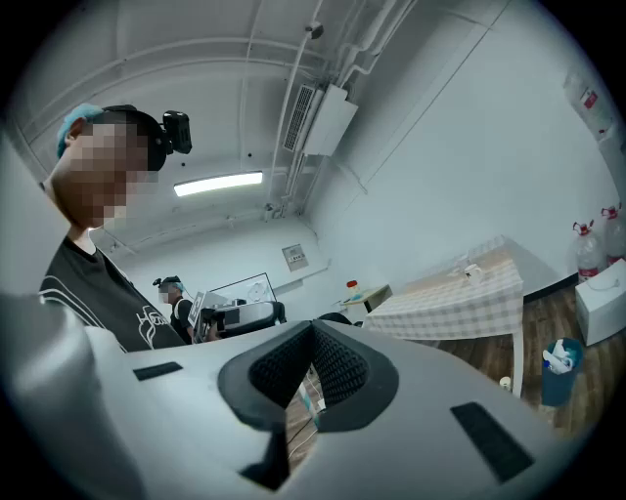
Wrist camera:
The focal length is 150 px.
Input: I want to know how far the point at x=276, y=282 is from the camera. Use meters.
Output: 2.90 metres
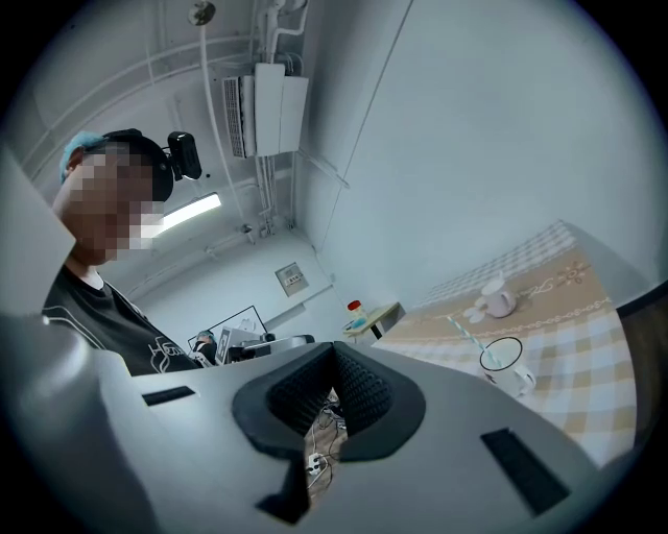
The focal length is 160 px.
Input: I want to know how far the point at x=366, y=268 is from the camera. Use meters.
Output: 1.97 metres
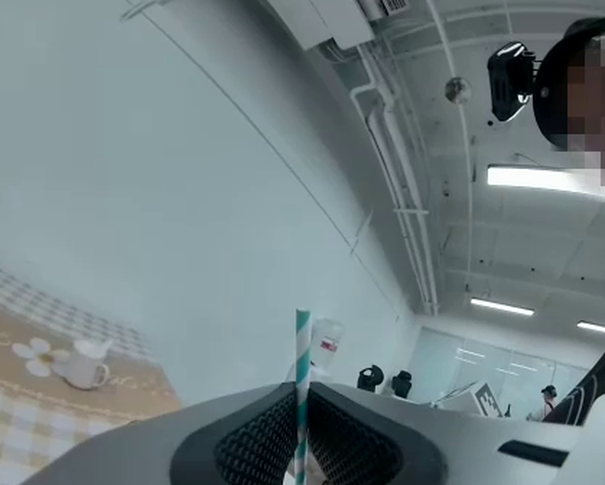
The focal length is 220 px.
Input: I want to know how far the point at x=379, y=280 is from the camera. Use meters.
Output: 2.86 metres
